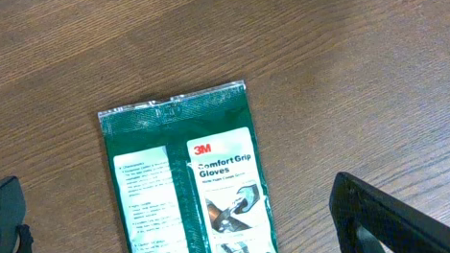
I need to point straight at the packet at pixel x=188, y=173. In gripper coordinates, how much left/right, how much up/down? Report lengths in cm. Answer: 0.9 centimetres to the right / 13.0 centimetres down
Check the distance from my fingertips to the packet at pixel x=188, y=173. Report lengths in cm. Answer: 19.8 centimetres
